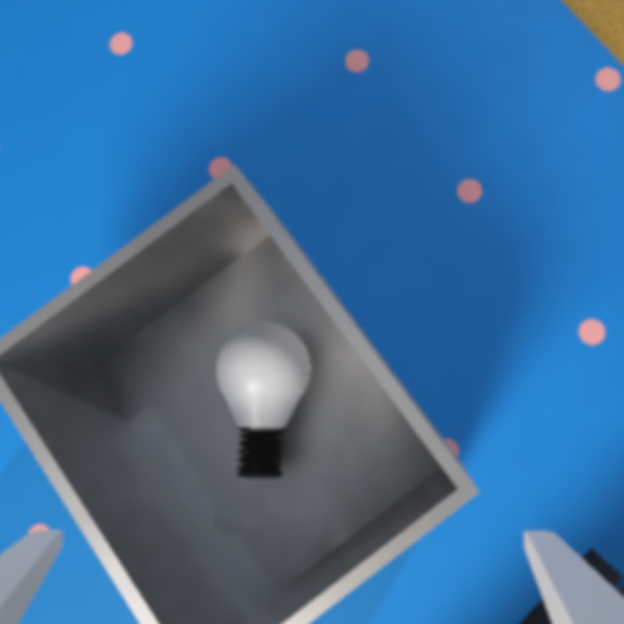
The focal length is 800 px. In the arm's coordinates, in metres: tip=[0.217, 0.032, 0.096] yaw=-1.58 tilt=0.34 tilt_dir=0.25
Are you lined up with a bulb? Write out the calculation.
Bulb: pixel (263, 390)
Going straight down, the gripper lands at: (329, 492)
Error right in the image ≈ -0.015 m
Error up in the image ≈ 0.031 m
Image right, in the arm's axes = (cos(yaw), sin(yaw)) = (cos(-1.58), sin(-1.58)) = (-0.009, -1.000)
Image up, in the arm's axes = (-sin(yaw), cos(yaw)) = (1.000, -0.009)
Move = error right × image right + error up × image up = -0.015 × (-0.009, -1.000) + 0.031 × (1.000, -0.009) = (0.031, 0.015) m
Goal = tip + move = (0.217, 0.032) + (0.031, 0.015) = (0.248, 0.047) m
Distance to move = √(0.031² + 0.015²) = 0.034 m
Lined up (within 0.02 m)? 0.034 ≥ 0.02, so no
